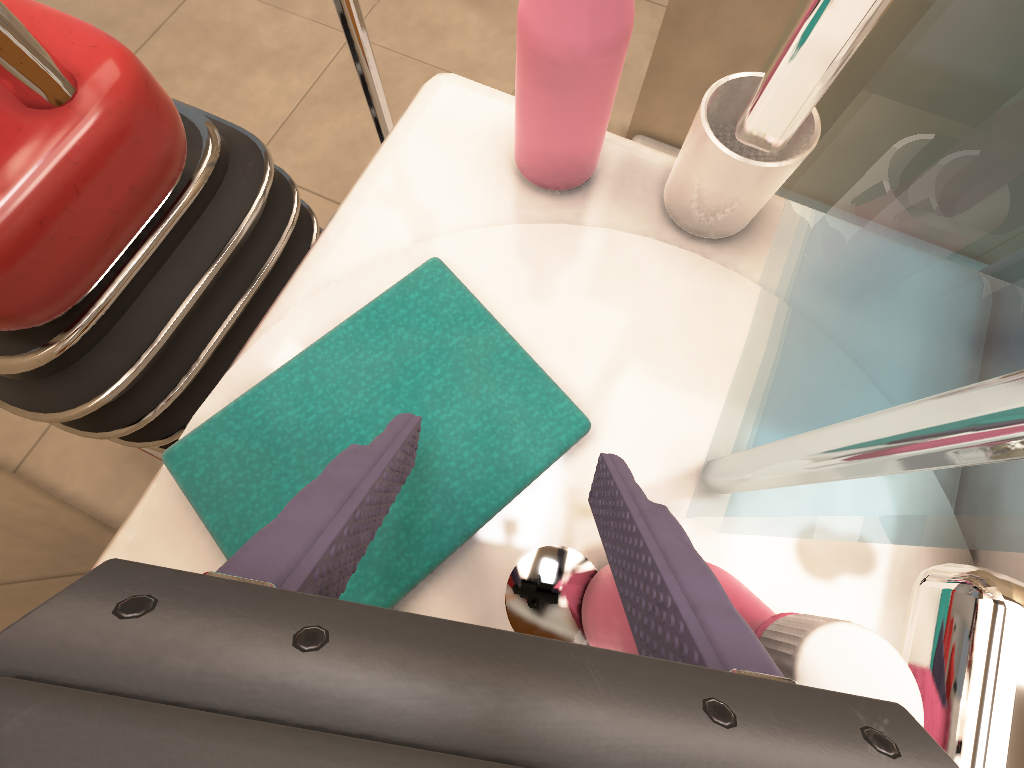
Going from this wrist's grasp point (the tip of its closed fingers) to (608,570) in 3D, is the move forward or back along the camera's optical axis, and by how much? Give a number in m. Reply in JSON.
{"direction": "forward", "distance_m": 0.026}

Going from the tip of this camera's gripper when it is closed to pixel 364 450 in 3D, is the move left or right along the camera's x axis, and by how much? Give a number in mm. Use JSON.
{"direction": "left", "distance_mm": 47}

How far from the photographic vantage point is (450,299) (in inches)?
11.21

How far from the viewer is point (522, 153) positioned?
0.320m

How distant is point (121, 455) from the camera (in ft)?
3.770

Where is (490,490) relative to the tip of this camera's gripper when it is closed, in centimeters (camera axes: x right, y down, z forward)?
(-0.9, 2.5, 4.7)

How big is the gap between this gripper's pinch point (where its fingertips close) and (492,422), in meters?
0.059

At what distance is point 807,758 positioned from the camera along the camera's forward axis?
0.200ft

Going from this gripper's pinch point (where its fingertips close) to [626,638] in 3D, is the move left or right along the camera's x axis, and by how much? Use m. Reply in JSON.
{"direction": "right", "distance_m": 0.044}

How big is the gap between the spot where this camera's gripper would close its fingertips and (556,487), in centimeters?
7.1

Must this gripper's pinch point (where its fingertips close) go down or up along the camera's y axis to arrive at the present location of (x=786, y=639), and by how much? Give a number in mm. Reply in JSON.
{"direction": "down", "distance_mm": 25}

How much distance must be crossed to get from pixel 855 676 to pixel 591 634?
14.0 cm

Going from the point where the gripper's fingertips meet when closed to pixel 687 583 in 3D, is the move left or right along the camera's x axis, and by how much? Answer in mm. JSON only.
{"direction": "right", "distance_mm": 46}

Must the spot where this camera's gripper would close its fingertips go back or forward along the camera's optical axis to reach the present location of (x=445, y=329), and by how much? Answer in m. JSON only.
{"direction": "forward", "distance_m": 0.074}

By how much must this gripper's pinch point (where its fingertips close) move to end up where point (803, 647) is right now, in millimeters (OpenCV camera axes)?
(65, 23, -107)

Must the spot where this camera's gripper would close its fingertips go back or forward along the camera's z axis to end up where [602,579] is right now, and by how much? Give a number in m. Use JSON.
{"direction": "forward", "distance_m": 0.020}

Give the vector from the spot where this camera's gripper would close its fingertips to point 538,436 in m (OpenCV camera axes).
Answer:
(0.018, -0.004, 0.056)

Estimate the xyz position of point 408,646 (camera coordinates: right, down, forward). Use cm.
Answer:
(-1.5, 3.7, 6.6)
